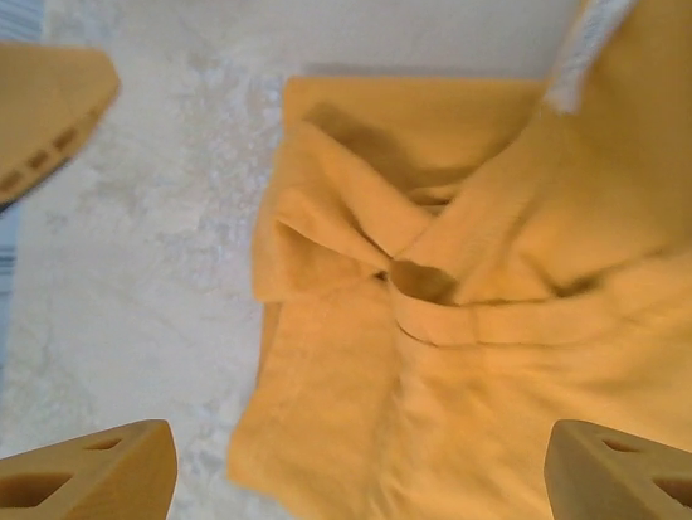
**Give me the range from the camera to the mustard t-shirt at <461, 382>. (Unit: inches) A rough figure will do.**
About 8 inches

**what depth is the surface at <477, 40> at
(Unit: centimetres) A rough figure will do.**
About 20 centimetres

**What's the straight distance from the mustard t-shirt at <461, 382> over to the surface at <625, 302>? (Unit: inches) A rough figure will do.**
About 3 inches

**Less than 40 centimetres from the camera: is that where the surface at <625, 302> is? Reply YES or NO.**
YES

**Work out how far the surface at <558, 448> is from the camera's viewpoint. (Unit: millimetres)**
About 89 millimetres

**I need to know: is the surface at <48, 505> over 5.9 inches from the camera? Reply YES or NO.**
NO

